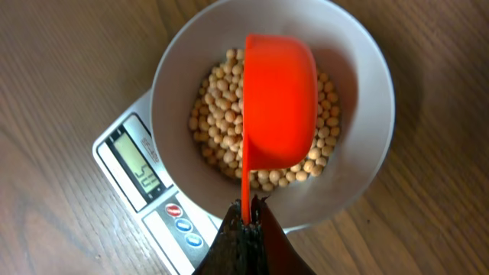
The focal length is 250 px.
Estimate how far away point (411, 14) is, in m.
0.183
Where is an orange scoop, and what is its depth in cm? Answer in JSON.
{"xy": [280, 80], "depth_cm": 10.1}
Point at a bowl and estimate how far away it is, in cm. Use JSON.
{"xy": [311, 20], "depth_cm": 12.1}
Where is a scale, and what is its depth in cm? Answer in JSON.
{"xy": [179, 228], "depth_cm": 20.0}
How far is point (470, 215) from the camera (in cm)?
18.0
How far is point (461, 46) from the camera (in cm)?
17.9
